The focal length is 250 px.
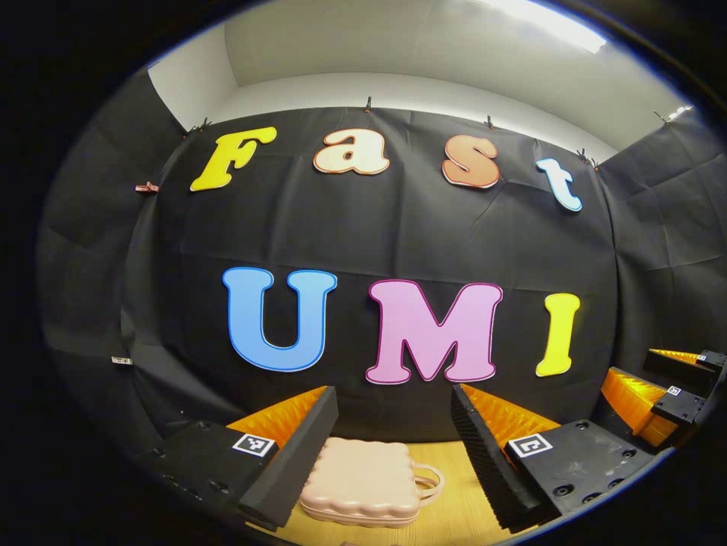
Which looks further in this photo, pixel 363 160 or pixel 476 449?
pixel 363 160

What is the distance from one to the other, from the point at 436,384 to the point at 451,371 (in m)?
0.056

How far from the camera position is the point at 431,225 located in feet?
2.092

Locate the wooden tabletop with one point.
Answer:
(457,462)

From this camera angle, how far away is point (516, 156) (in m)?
0.707

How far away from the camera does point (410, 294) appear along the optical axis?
1.935ft

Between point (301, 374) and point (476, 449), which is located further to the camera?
point (301, 374)

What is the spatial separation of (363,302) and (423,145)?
619mm

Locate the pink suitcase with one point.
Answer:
(361, 481)

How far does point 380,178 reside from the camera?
675 mm

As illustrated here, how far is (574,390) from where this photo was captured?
0.518 meters

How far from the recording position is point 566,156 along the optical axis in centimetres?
71.2

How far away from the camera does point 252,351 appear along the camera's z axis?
24.44 inches

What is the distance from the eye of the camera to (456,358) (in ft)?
1.868

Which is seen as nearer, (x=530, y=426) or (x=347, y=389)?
(x=530, y=426)

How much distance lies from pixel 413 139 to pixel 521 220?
1.570ft

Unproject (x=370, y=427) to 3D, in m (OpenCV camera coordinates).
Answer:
(0.000, 0.521, 0.600)

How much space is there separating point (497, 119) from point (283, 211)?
1.326 meters

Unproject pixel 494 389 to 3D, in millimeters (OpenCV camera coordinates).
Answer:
(363, 385, 560)
